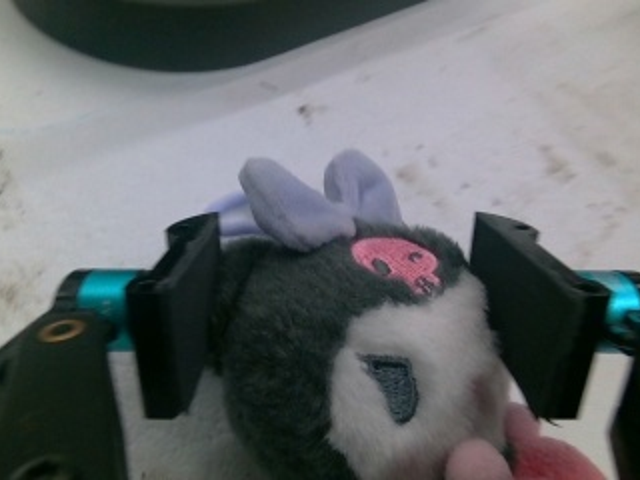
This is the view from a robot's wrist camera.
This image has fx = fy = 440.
**Question:** How far from the small plush toy at <355, 351> is point <65, 127>?
A: 5.3 cm
B: 22.4 cm
C: 8.6 cm
D: 13.8 cm
**Answer:** D

**Question:** Give the depth of point <439, 35> relative to the camera.
A: 52.9 cm
B: 5.0 cm
C: 24.1 cm
D: 10.9 cm
**Answer:** C

**Question:** Depth ordering question: point <65, 127> in front of point <161, 391> relative to the camera?
A: No
B: Yes
**Answer:** A

**Question:** For this image, determine the depth of the small plush toy at <355, 351>.
A: 8.5 cm
B: 0.8 cm
C: 1.8 cm
D: 3.9 cm
**Answer:** A

**Question:** How far does point <351, 83> lie from the point of view of this shot?
A: 12.5 cm
B: 32.8 cm
C: 53.2 cm
D: 20.3 cm
**Answer:** D

